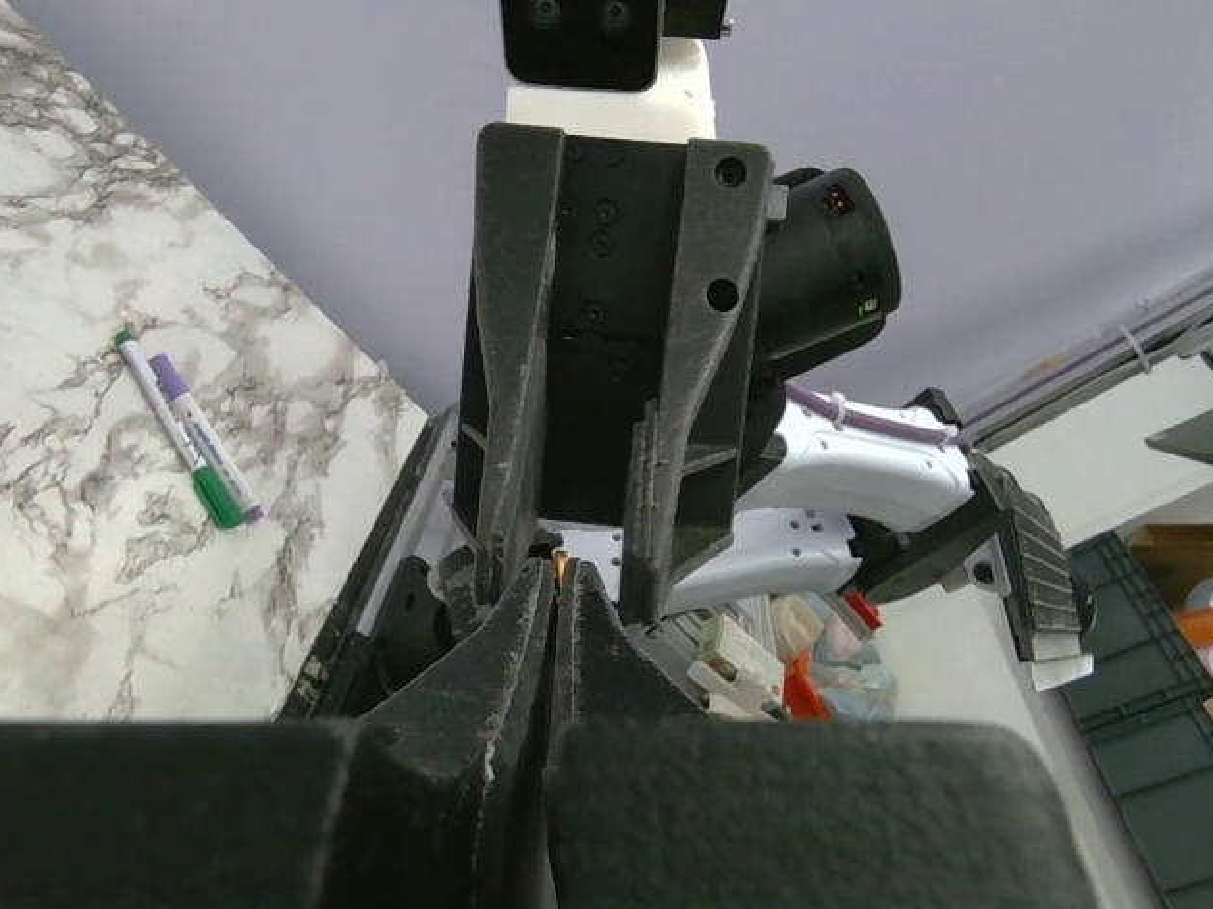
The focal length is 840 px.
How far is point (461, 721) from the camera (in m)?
0.078
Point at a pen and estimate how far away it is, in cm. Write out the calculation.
Pixel: (205, 480)
Endpoints: (120, 334), (232, 525)
Size in pixels = sqrt((232 - 120)^2 + (525 - 334)^2) = 221 px
True size ≈ 14.1 cm
Distance = focal length * true size / size in pixels = 840 * 14.1 / 221 = 53.6 cm
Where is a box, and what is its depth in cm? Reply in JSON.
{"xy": [1185, 553], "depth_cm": 252.9}
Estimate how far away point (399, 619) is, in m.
0.585
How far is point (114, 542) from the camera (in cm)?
45.3
